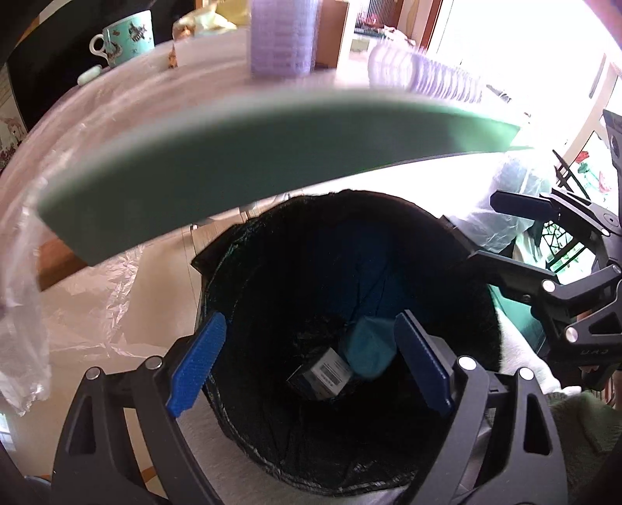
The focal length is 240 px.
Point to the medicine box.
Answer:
[324,373]

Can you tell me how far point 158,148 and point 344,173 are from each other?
67mm

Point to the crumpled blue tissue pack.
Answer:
(367, 350)

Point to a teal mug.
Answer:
(124, 34)

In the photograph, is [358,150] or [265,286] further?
[265,286]

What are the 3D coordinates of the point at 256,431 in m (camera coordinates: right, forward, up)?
(-0.032, 0.115, -0.110)

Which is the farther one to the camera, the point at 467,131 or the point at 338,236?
the point at 338,236

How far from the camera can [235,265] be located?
0.534 ft

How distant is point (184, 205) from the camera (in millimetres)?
66

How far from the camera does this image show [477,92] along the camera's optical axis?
0.302 feet

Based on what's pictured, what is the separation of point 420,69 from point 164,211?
120 mm

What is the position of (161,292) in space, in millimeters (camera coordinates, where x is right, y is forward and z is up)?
(-420, 584, -111)

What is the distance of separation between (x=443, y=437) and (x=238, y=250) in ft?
0.52

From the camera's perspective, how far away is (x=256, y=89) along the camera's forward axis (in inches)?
3.95

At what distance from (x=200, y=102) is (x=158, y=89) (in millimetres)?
57

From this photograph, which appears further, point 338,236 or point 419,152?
point 338,236

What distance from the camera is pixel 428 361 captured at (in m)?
0.07

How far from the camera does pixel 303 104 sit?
5.9 cm

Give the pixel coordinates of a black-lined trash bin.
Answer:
(458,248)

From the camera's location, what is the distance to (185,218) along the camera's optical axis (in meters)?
0.07

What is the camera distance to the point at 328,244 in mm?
210
